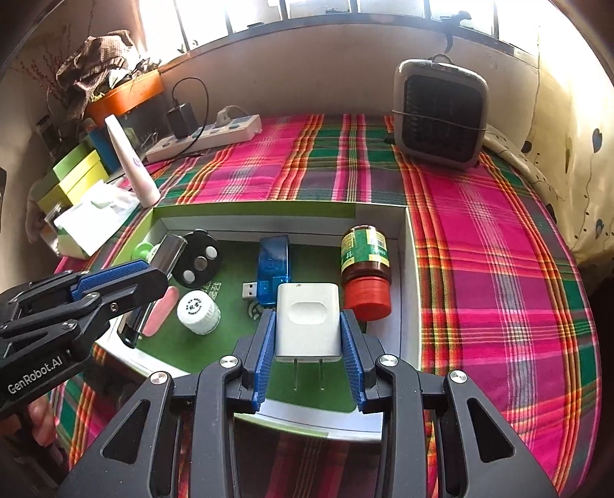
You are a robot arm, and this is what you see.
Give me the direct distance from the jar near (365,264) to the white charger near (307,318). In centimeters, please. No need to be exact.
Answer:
Around 5 centimeters.
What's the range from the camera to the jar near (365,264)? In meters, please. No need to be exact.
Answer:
Around 0.14 meters.
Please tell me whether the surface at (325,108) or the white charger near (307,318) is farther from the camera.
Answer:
The surface at (325,108).
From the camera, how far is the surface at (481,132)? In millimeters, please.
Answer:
Around 188 millimeters.
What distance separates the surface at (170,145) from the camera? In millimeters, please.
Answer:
Around 377 millimeters.
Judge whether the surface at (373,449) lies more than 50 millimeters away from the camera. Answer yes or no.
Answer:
Yes.
